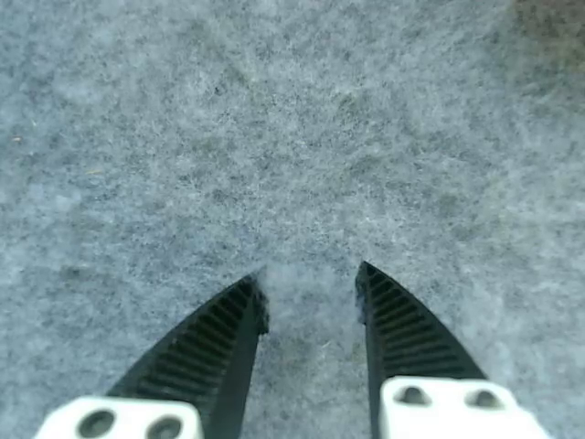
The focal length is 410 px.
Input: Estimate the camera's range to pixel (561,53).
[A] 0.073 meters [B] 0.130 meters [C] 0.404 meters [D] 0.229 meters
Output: B
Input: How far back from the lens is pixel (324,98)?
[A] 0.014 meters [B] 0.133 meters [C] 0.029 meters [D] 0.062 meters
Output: B
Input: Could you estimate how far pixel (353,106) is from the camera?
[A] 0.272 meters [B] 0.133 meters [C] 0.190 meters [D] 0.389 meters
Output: B
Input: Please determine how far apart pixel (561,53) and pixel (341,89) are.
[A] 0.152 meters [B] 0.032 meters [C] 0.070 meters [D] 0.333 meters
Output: C
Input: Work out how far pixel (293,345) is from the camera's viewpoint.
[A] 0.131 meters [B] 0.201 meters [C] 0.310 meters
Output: A
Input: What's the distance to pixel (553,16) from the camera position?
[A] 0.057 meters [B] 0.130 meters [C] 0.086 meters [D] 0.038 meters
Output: B
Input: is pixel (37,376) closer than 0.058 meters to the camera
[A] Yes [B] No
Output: B
